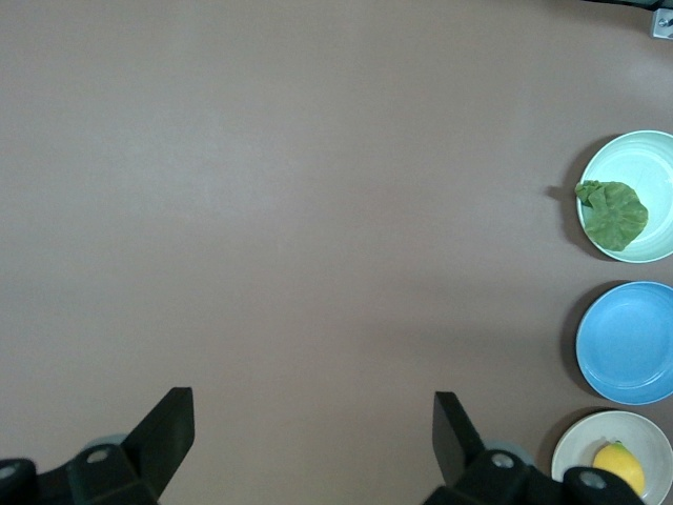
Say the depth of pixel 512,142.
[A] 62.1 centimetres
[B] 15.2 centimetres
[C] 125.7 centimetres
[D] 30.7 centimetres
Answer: [A]
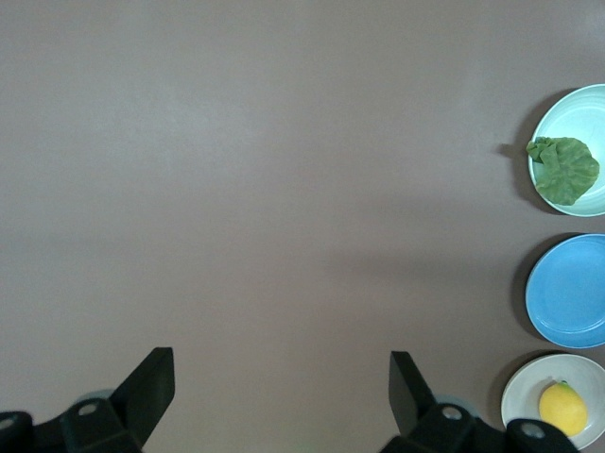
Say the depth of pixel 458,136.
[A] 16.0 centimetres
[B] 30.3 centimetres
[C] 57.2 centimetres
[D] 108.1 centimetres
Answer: [C]
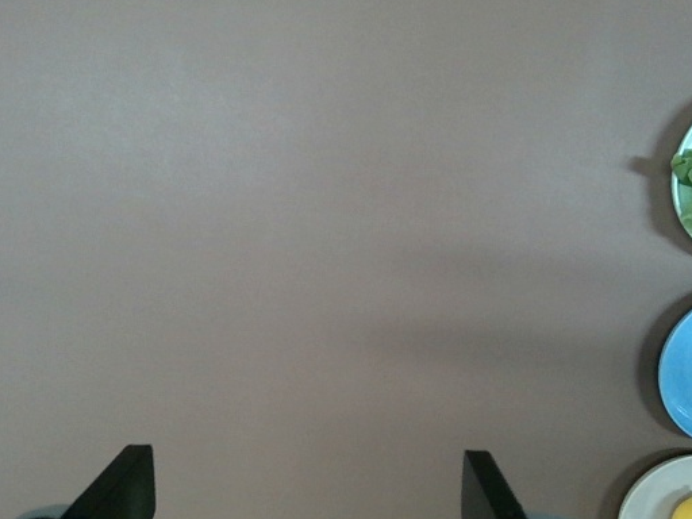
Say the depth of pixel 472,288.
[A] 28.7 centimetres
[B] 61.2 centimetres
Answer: [B]
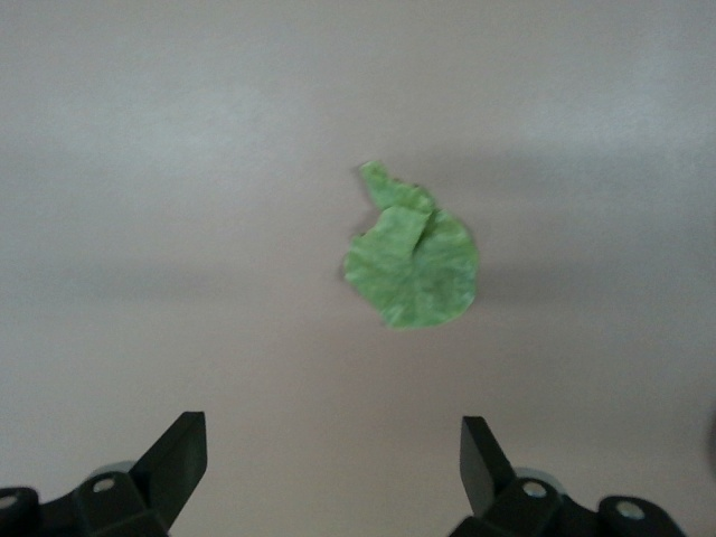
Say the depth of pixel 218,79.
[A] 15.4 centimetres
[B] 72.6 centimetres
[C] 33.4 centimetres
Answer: [C]
